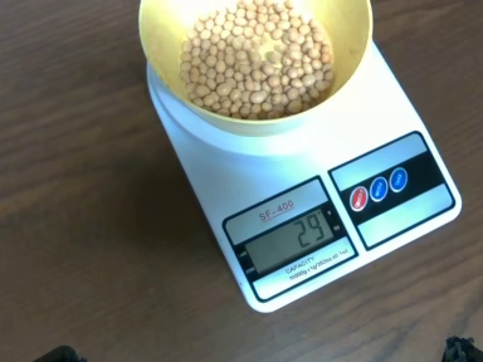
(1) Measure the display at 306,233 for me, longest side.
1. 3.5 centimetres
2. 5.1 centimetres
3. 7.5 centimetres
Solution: 2
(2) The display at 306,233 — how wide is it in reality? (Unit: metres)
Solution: 0.020 metres
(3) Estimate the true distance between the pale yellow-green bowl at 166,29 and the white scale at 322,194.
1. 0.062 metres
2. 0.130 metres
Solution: 2
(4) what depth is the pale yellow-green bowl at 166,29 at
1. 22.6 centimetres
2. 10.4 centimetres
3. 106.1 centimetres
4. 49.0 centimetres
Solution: 1
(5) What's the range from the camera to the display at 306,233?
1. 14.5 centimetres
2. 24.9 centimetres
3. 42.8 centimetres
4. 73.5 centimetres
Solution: 2
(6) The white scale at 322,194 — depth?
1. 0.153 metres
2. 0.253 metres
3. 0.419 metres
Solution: 2
